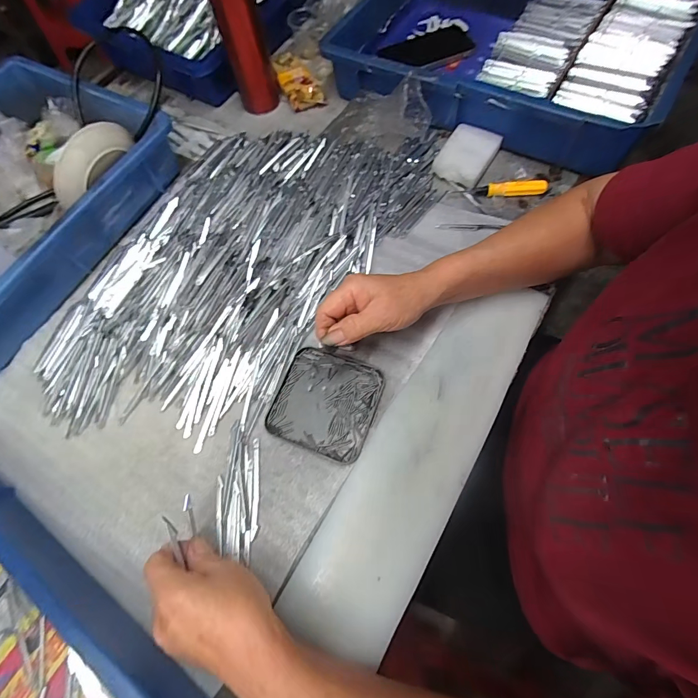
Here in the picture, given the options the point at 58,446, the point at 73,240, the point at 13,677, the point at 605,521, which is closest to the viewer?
the point at 605,521

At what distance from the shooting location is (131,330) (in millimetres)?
413

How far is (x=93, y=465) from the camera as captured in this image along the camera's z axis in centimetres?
37.2

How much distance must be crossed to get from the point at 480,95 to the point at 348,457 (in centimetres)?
43.2

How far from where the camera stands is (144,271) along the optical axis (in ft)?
1.379

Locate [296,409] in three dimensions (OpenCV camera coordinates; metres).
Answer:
(-0.054, 0.063, 0.378)

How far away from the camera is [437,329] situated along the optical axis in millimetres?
386

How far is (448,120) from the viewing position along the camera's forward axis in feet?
1.599

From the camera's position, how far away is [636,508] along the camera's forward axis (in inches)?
8.64

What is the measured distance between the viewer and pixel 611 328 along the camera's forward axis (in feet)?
0.869

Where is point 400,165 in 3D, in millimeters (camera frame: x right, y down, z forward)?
(66, -236, 472)

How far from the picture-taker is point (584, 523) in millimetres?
247

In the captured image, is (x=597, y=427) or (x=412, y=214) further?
(x=412, y=214)

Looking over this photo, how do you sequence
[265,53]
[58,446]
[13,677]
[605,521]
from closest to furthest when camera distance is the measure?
[605,521], [13,677], [58,446], [265,53]

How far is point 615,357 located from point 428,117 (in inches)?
15.37

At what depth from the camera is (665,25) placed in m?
0.425

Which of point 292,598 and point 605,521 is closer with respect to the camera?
point 605,521

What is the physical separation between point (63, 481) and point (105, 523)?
2.73 inches

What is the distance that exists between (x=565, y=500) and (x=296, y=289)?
32.1 centimetres

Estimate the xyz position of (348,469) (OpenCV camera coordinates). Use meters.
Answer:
(-0.001, 0.114, 0.348)

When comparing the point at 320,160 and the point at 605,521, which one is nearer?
the point at 605,521

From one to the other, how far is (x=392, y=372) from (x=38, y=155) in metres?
0.594

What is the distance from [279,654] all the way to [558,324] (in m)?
0.533
